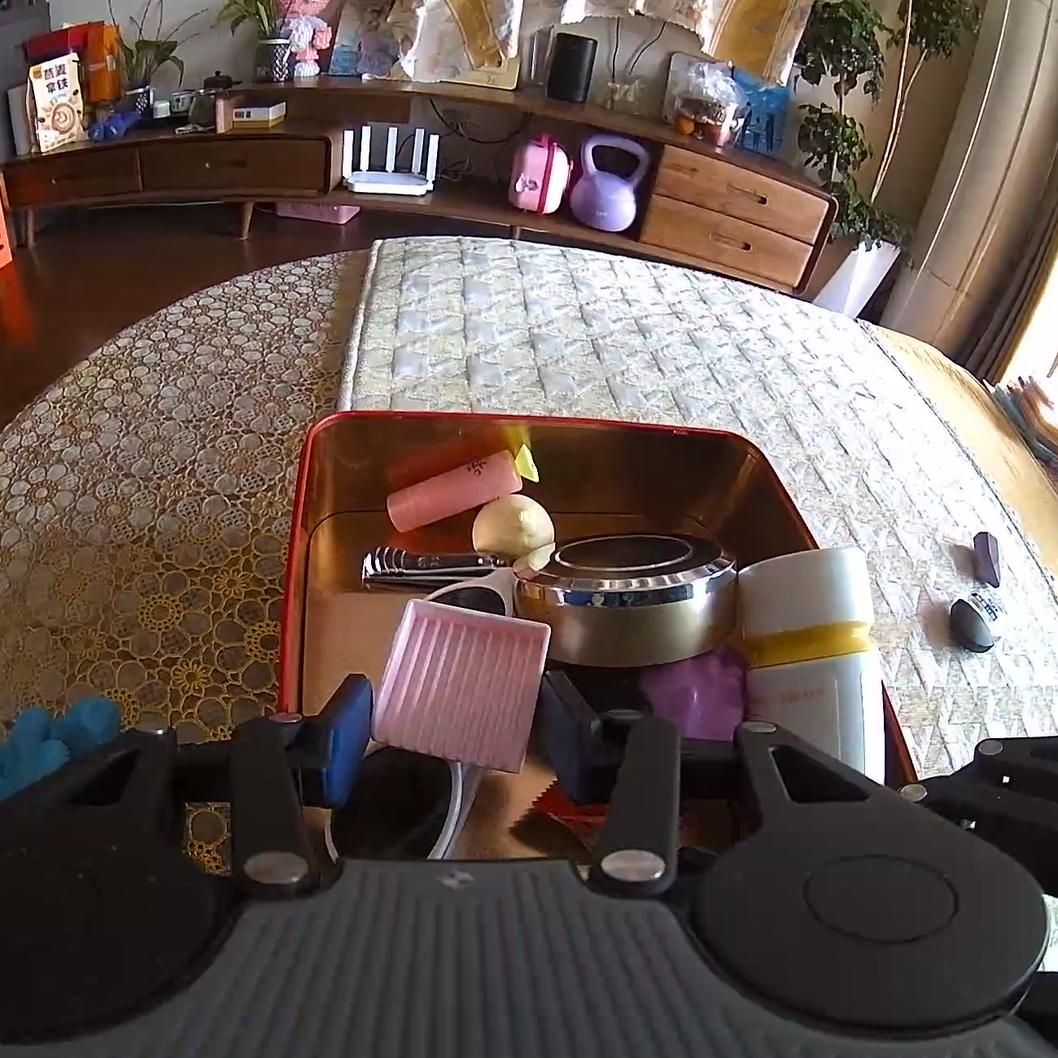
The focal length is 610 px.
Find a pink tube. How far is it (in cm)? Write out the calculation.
Position in the image: (486, 479)
Endpoints: (389, 515), (516, 468)
Size in the image = √((516 - 389)² + (515 - 468)²) = 135 px
Physical size ≈ 5.3 cm
Depth = focal length × physical size / size in the image = 610 × 5.3 / 135 = 23.9 cm
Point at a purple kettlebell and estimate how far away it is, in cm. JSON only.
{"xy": [604, 200], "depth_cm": 137.2}
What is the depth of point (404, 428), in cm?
21.9
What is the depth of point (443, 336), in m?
0.368
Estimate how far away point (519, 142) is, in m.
1.487
